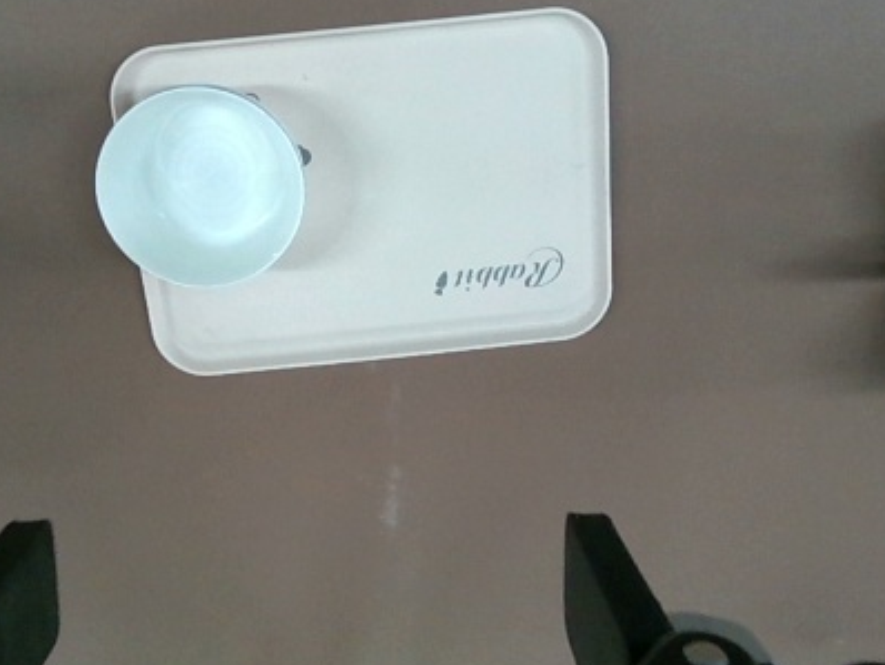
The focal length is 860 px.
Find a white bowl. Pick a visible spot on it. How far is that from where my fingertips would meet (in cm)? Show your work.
Where the fingertips would meet: pixel (315, 533), depth ≈ 16.4 cm
White bowl: pixel (196, 170), depth ≈ 53.3 cm
Forward = object depth - fingertip depth = 53.3 - 16.4 = 36.9 cm
Right of the fingertips ≈ -9.6 cm
Down from the fingertips ≈ -8.5 cm
Straight-line distance = sqrt(forward^2 + right^2 + down^2) = sqrt(36.9^2 + (-9.6)^2 + (-8.5)^2) = 39.1 cm
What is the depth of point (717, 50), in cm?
54.0
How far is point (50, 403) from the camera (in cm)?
59.5
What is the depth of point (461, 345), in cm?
58.9
